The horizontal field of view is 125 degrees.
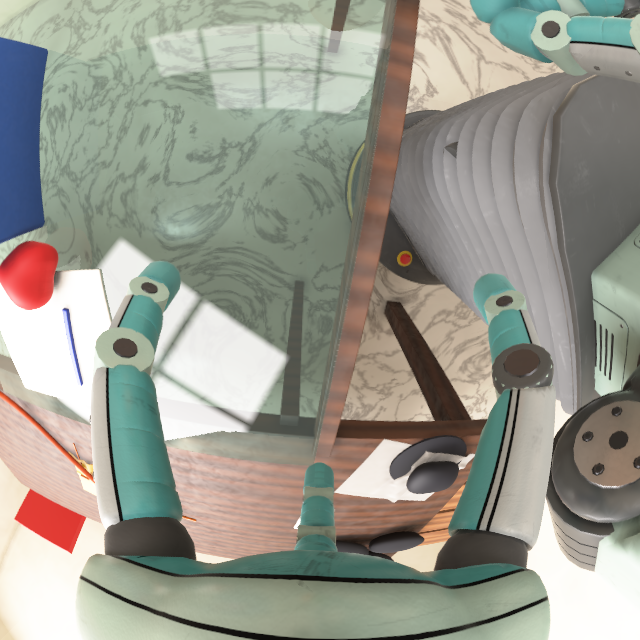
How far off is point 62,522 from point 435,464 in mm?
1855

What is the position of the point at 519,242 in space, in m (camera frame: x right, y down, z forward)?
(0.190, -0.074, 0.228)

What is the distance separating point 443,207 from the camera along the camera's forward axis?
1.236 feet

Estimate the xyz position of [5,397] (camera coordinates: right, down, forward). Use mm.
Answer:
(-812, 200, 422)

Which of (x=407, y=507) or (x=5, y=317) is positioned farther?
(x=407, y=507)

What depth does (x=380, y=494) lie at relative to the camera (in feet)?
2.044

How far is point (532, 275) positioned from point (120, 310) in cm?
32.5

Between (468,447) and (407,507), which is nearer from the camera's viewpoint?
(468,447)

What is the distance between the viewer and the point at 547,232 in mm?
176

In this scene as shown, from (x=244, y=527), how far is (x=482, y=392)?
1.388 m

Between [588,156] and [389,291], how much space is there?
41.07 inches

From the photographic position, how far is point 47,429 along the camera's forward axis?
524 mm

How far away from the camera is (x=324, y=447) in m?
0.495

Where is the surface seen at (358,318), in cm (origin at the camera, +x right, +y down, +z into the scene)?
(4.9, -0.2, 37.5)

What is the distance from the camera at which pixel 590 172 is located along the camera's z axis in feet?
0.407

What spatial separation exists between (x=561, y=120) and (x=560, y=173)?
3.7 cm

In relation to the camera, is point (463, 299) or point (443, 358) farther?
point (443, 358)

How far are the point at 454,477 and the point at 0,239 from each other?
33.04 inches

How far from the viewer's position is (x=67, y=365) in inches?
14.49

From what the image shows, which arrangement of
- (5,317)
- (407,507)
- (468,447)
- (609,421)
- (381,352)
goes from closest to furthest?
(609,421), (5,317), (468,447), (407,507), (381,352)

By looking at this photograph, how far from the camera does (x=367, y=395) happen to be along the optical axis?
4.634 feet

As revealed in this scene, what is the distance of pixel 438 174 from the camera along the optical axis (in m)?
0.327

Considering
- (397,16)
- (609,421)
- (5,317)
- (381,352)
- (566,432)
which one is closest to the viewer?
(609,421)
